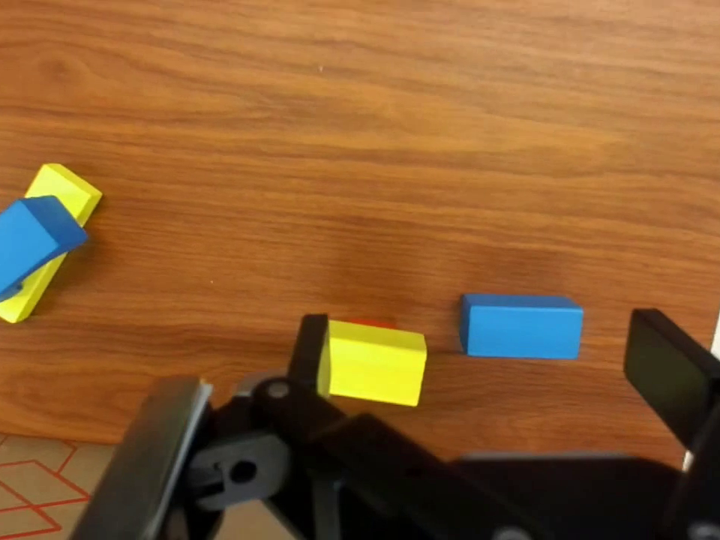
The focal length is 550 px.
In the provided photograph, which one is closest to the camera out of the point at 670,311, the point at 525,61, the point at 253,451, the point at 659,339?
the point at 253,451

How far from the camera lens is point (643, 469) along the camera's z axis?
91mm

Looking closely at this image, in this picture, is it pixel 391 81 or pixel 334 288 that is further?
pixel 334 288

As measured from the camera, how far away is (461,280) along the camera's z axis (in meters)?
0.312

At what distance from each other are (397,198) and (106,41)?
175 mm

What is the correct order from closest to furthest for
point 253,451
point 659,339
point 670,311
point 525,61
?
point 253,451, point 659,339, point 525,61, point 670,311

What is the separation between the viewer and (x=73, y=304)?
0.333m

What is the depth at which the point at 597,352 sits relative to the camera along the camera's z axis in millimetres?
315

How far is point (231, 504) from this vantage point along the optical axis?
11.5 centimetres

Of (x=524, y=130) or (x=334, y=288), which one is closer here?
(x=524, y=130)

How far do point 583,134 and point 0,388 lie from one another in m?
0.374

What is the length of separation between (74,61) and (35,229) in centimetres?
9.6

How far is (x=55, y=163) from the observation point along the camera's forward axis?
1.036 ft

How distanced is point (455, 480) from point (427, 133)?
243 mm

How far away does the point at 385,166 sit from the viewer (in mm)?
302

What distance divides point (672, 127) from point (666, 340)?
0.654ft

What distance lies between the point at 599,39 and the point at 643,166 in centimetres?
7.1

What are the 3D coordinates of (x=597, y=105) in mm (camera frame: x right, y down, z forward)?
(127, -88, 287)

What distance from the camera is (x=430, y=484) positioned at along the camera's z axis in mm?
80

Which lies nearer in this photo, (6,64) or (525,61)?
(525,61)

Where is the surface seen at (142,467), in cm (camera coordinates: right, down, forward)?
(-3.5, 3.2, 9.2)

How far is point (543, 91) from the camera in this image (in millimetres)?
288

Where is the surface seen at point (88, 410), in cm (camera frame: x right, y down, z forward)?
(-16.7, 8.7, 34.8)
